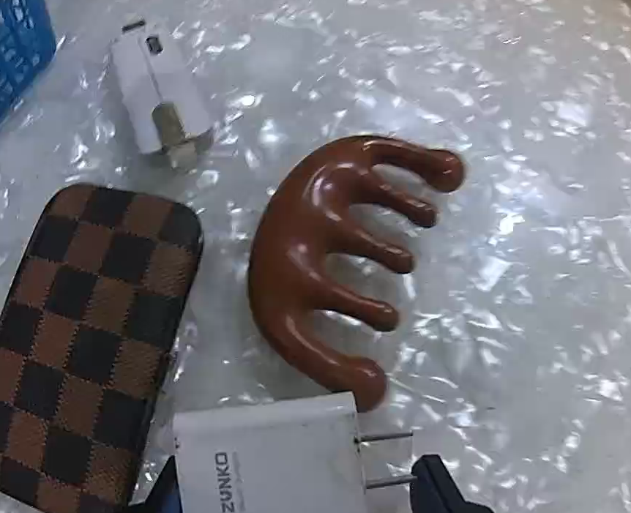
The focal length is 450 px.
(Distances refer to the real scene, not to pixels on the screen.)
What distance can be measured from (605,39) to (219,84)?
30.4 centimetres

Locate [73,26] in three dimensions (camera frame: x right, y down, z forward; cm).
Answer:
(-15.3, -16.1, 24.0)

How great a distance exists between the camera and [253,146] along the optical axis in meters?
0.201

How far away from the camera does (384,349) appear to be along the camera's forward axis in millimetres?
164

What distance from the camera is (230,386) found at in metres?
0.153

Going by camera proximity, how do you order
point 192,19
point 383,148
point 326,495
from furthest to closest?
point 192,19 → point 383,148 → point 326,495

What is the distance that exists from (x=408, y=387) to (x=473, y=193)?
0.096m

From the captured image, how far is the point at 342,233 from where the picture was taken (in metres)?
0.153

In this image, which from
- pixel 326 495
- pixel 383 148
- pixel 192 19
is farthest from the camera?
pixel 192 19

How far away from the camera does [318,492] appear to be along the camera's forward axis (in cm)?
8.8

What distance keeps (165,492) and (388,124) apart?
7.32 inches

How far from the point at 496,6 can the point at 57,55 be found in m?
0.292

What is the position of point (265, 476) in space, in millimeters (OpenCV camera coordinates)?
(-11, 47, 89)

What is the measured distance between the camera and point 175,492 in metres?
0.087

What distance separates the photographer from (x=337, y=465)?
0.298ft

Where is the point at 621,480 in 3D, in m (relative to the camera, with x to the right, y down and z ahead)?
(0.137, 0.089, 0.147)

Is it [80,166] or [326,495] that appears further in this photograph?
[80,166]

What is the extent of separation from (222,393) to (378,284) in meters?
0.072

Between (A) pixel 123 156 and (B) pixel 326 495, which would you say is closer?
(B) pixel 326 495

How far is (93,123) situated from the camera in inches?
7.92

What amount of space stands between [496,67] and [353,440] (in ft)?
0.793

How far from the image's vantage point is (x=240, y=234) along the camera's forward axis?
18.0 centimetres
